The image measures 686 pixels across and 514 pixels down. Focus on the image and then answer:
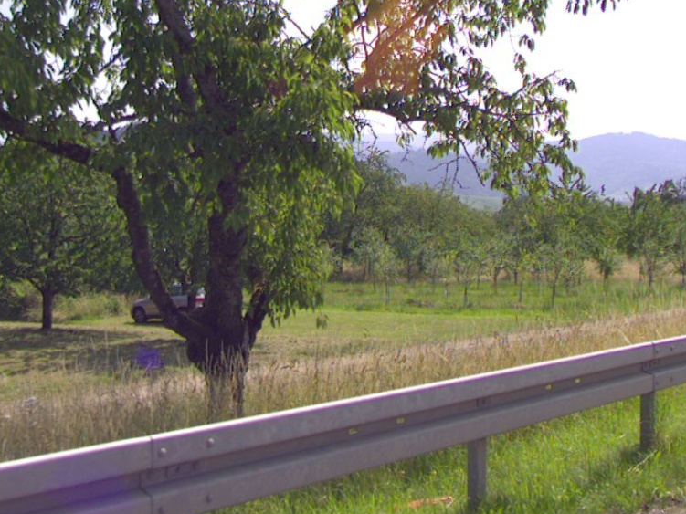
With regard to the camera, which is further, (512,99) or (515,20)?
(515,20)

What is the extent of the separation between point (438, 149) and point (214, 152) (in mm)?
4658

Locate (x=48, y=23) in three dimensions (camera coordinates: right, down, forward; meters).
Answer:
(-2.25, -1.72, 6.65)

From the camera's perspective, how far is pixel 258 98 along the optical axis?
23.9 ft

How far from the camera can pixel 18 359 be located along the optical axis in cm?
2250

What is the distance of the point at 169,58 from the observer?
741 centimetres

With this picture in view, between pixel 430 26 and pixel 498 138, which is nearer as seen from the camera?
pixel 430 26

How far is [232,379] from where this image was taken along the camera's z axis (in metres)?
20.1

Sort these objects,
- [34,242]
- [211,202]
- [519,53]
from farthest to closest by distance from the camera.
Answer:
1. [34,242]
2. [519,53]
3. [211,202]

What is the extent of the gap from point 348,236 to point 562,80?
226 ft

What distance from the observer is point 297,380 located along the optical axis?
17.7m

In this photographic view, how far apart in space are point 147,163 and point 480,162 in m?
4.43

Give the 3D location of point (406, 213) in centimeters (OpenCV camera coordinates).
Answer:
(497, -357, 7707)

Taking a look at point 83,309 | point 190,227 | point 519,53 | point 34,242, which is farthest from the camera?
point 83,309

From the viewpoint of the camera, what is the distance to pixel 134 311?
37207 mm

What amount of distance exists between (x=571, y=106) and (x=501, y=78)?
1337 millimetres

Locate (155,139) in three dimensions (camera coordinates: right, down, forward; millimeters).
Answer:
(-1451, -876, 6836)

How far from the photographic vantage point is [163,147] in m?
6.93

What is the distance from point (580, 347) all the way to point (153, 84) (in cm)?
589

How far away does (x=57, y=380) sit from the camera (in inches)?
737

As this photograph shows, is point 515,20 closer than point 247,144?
No

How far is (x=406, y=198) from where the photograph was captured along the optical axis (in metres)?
76.4

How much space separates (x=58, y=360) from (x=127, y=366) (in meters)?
2.26
